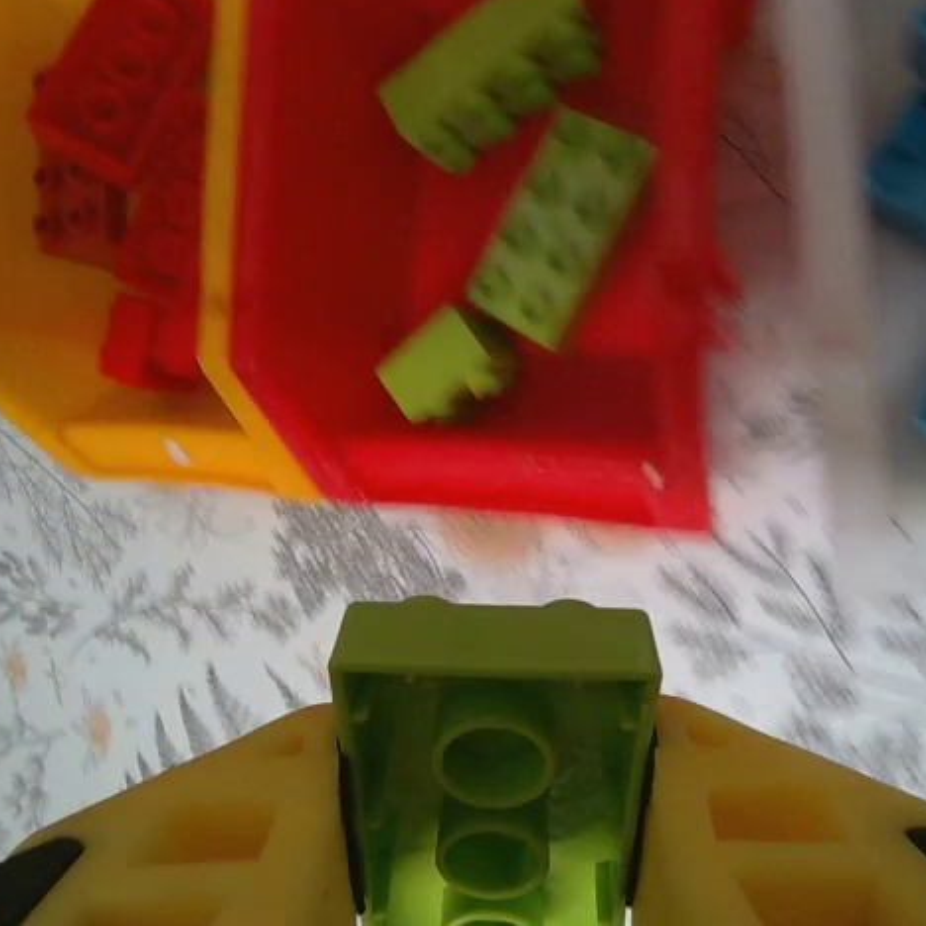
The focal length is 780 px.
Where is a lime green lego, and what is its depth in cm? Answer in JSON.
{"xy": [489, 70], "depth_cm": 22.1}
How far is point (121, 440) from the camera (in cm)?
26.9
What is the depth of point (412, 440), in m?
0.22
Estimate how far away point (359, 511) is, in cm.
27.8
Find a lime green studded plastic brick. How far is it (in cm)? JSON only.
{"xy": [495, 723], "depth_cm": 7.2}
